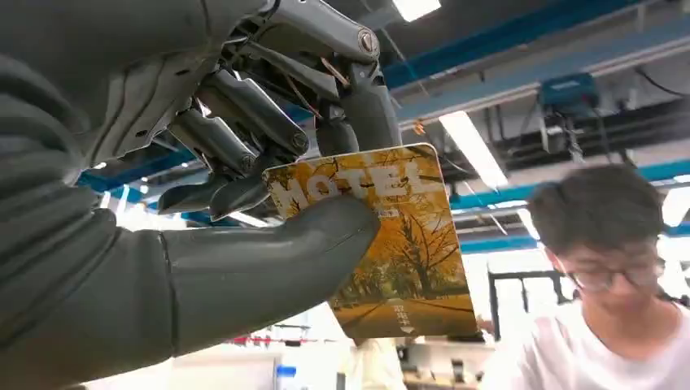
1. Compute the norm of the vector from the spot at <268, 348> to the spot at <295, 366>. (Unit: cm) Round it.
Roughly 6 cm.
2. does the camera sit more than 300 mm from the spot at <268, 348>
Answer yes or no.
Yes.
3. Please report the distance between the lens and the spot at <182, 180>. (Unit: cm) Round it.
Roughly 362 cm.
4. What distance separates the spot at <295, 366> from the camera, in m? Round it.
Roughly 0.52 m.
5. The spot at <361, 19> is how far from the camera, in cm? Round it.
Roughly 207 cm.
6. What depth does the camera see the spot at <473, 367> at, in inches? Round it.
Roughly 81 in.
